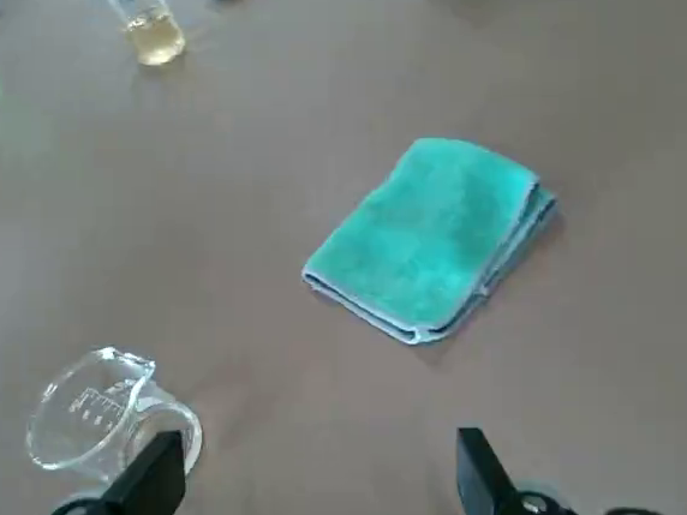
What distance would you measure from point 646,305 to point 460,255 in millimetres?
107

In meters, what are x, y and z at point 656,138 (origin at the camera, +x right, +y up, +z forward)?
(0.223, 0.085, 0.328)

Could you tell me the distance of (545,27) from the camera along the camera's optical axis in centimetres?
45.1

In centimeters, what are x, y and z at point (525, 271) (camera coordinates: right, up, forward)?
(11.4, -0.9, 28.9)

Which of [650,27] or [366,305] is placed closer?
[366,305]

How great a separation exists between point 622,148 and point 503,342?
0.180 m

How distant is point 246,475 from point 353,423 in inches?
2.61

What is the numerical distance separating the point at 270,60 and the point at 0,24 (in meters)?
0.776

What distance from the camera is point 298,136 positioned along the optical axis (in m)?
0.446

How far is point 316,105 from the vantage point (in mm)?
472

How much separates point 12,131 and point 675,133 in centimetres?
74.4

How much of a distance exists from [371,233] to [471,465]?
0.220 m

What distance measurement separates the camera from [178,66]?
0.615 m

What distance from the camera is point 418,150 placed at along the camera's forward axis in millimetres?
358

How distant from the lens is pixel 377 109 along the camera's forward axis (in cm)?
43.8

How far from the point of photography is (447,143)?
1.137 feet

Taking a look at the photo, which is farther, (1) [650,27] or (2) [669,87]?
(1) [650,27]

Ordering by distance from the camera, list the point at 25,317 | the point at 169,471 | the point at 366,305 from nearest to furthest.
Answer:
the point at 169,471
the point at 366,305
the point at 25,317

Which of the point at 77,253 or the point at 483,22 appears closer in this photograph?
the point at 77,253

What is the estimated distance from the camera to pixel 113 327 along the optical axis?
1.164 feet

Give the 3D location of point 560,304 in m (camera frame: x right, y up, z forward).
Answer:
(0.127, -0.028, 0.270)

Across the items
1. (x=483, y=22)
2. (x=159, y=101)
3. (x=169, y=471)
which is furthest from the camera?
(x=159, y=101)

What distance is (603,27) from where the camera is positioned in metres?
0.426
